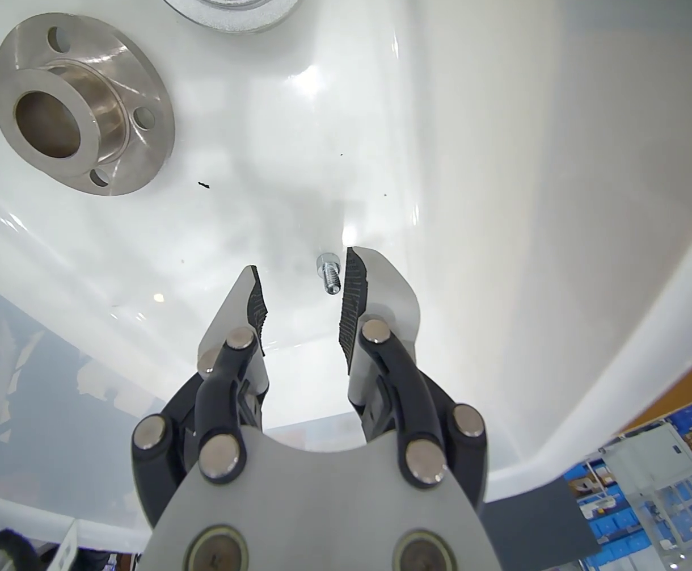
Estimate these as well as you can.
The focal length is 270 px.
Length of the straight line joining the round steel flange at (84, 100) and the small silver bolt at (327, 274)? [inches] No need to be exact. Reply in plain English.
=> The 3D distance between the round steel flange at (84, 100) and the small silver bolt at (327, 274) comes to 4 inches.
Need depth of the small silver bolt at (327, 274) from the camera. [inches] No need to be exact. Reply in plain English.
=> By my estimate, the small silver bolt at (327, 274) is 5 inches from the camera.
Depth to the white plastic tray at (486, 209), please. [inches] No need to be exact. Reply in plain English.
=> Looking through the camera, the white plastic tray at (486, 209) is about 5 inches away.
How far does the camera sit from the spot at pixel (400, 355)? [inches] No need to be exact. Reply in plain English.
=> The camera depth at the spot at pixel (400, 355) is 3 inches.
